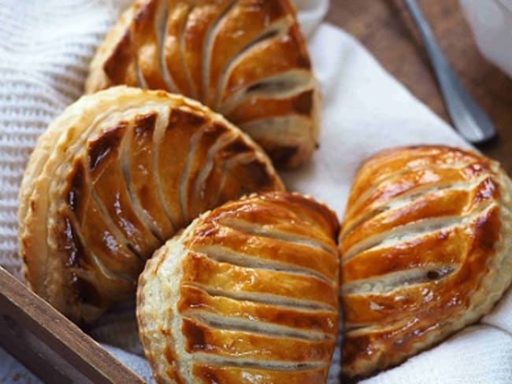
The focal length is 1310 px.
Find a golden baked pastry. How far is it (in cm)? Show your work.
Pixel: (124, 190)
Endpoints: (25, 268), (221, 117)
Span in pixels = √((221 − 25)² + (268 − 117)²) = 247 px
Real span ≈ 10.5 cm
Depth = focal length × real span ÷ span in pixels = 1310 × 10.5 ÷ 247 = 55.7 cm
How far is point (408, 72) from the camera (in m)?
0.699
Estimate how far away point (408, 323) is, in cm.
54.2
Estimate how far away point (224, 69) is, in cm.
60.1
